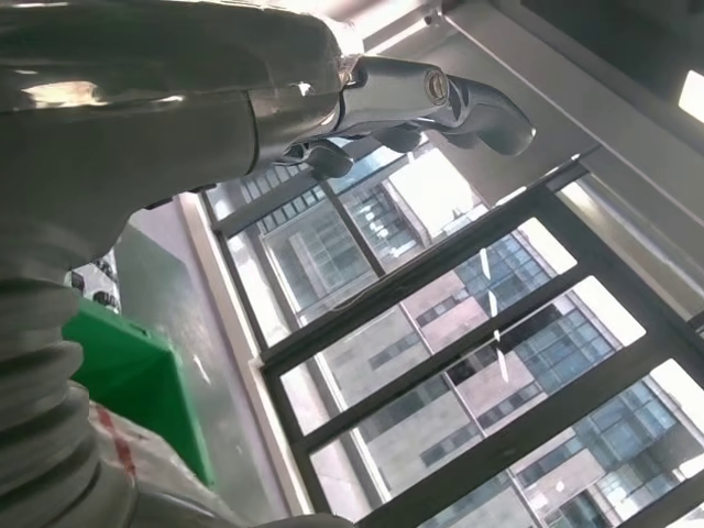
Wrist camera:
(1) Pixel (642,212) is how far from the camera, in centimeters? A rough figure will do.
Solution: About 263 cm
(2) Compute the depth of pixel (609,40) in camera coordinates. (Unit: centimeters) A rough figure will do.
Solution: About 287 cm
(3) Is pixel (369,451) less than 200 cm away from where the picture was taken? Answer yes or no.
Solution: No
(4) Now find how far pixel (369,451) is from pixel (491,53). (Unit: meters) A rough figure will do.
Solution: About 2.83 m
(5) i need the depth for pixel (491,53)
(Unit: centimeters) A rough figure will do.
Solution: About 334 cm
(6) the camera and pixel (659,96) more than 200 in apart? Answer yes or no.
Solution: No
